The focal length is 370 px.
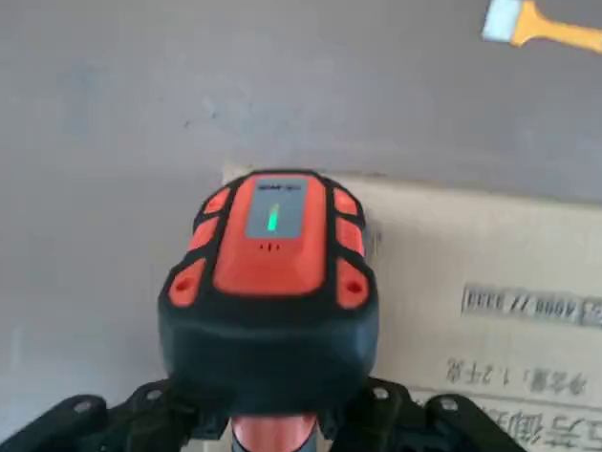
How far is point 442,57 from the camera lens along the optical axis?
0.39 meters

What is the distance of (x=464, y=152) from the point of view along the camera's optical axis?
405 mm

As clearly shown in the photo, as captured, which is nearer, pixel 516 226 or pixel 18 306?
pixel 516 226

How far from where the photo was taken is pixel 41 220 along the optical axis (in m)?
0.43

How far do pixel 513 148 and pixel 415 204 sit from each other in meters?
0.29

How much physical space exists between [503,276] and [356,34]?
30.5 cm

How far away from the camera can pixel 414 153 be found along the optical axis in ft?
1.33

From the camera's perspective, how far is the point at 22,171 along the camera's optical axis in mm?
422

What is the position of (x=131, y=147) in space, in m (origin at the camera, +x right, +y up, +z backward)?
(-0.190, 0.088, -0.414)

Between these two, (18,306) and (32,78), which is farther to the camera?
(18,306)

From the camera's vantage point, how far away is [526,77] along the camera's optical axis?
0.39m

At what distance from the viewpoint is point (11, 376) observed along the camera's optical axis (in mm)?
460

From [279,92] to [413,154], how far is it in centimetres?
16.1

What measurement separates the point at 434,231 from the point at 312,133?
0.25 metres

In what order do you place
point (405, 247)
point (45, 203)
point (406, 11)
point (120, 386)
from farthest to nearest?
point (120, 386), point (45, 203), point (406, 11), point (405, 247)

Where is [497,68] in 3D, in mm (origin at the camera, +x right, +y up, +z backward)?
(210, 168, -391)

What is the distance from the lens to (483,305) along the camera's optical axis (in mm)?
197

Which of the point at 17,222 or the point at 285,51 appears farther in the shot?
the point at 17,222

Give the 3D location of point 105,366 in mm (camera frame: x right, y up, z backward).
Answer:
(-242, -174, -454)

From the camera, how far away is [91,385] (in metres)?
0.46

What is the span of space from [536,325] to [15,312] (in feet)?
1.77

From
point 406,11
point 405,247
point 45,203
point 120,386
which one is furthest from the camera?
point 120,386
